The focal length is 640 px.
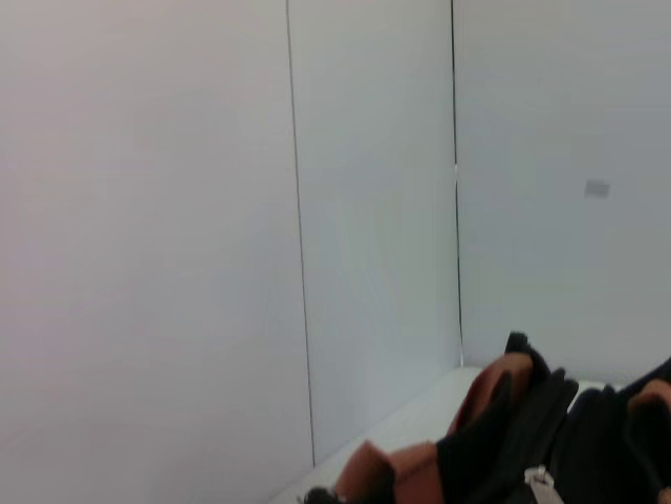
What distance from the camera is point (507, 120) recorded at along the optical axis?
2.981 ft

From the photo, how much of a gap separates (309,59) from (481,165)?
400 mm

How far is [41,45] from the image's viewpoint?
39.9 cm

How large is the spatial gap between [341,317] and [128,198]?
303mm

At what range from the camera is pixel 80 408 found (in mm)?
433

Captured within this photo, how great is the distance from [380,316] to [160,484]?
1.135 feet

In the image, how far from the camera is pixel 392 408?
800 mm

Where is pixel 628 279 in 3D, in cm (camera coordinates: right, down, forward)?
(40.4, 3.4, 86.9)

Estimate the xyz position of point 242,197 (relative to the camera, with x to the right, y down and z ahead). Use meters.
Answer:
(-0.074, -0.049, 0.552)

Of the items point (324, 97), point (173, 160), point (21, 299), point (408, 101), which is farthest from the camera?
point (408, 101)

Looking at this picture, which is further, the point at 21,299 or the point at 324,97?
the point at 324,97

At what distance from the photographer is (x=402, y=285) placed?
80.9 cm

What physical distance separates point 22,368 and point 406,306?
0.513 m

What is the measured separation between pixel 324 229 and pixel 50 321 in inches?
12.15

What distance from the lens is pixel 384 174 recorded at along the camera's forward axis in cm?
76.0

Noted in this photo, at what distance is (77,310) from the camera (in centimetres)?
42.7

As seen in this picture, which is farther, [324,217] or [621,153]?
[621,153]

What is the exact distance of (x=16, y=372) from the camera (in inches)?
15.59

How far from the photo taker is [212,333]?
52.9 cm

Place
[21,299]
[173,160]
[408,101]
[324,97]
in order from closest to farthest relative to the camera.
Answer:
[21,299], [173,160], [324,97], [408,101]

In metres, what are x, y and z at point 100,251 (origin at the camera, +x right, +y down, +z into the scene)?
(-0.156, -0.002, 0.439)

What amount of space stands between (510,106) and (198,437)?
63.4 centimetres

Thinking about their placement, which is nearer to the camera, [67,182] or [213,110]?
[67,182]
